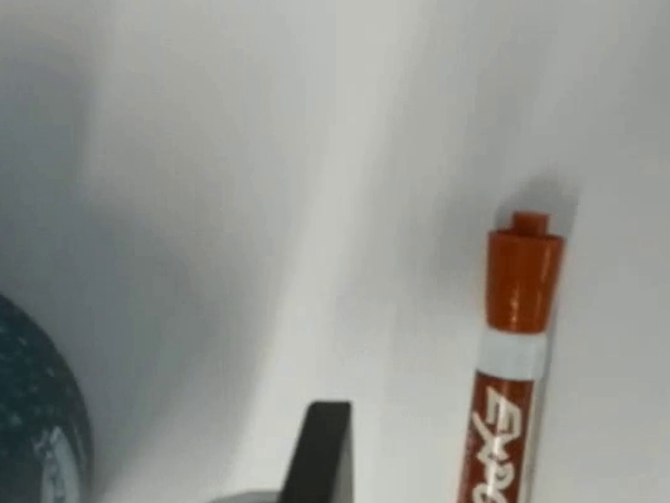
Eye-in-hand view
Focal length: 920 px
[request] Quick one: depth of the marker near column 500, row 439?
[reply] 23.8 centimetres
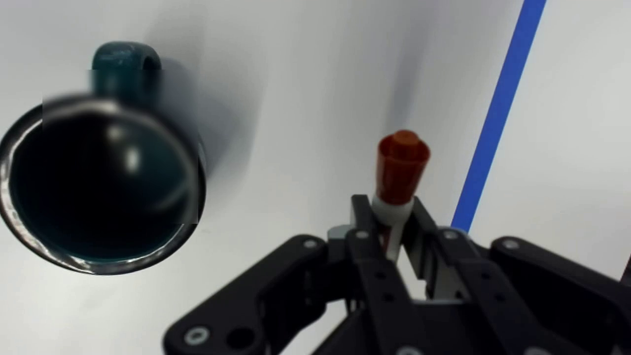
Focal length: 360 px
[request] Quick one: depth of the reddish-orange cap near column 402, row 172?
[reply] 13.1 centimetres
